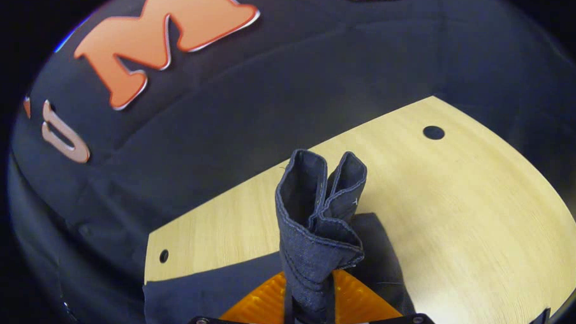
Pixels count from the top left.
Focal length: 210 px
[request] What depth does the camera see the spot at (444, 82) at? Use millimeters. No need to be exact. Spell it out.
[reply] four hundred fifty-seven millimetres
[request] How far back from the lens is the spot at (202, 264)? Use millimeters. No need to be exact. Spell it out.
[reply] four hundred seventeen millimetres
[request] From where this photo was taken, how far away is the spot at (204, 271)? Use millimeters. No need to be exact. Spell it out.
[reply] three hundred ninety millimetres
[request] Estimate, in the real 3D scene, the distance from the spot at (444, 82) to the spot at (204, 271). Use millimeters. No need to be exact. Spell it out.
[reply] nine hundred fourteen millimetres
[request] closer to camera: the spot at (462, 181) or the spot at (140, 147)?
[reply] the spot at (462, 181)
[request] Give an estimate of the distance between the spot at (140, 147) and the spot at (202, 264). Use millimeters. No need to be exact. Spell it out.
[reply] three hundred sixty-four millimetres
